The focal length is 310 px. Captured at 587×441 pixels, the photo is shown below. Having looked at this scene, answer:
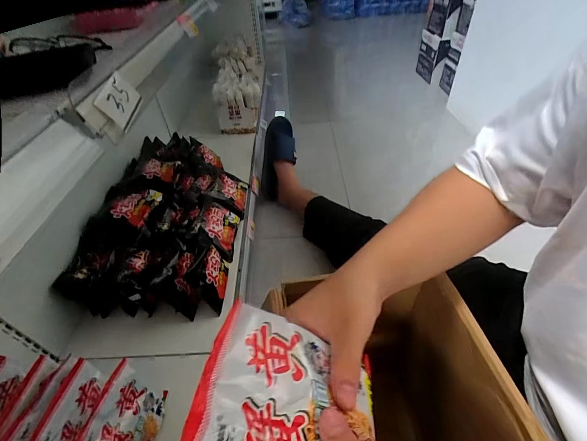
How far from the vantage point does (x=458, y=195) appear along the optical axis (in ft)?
1.204

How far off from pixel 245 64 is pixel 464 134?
130.3 centimetres

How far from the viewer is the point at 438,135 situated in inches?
67.18

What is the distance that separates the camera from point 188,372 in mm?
577

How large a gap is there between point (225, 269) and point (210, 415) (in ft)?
1.788

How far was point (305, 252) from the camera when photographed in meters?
1.014

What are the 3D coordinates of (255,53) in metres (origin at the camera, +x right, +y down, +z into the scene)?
(-0.175, -0.772, 1.412)

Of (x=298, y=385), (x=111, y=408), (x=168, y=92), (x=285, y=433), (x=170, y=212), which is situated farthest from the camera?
(x=168, y=92)

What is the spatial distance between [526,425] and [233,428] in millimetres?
285

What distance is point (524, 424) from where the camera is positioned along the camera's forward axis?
290 millimetres

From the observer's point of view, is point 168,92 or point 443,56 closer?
point 168,92

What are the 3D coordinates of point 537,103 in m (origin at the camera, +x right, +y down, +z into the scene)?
(0.244, -0.117, 0.305)

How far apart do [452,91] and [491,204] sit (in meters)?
1.534

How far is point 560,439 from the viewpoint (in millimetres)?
302

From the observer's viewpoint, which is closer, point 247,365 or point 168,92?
point 247,365

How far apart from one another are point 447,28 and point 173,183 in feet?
5.492

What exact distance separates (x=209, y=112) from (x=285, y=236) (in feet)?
2.456

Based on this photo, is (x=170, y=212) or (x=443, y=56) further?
(x=443, y=56)

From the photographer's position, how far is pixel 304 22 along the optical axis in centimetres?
243.4

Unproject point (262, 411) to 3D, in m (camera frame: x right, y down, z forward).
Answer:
(-0.021, 0.128, 0.205)

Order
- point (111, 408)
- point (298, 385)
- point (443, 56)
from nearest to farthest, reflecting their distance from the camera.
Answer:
1. point (298, 385)
2. point (111, 408)
3. point (443, 56)

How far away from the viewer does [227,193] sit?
0.848 metres

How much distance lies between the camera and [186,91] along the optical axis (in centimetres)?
121.8
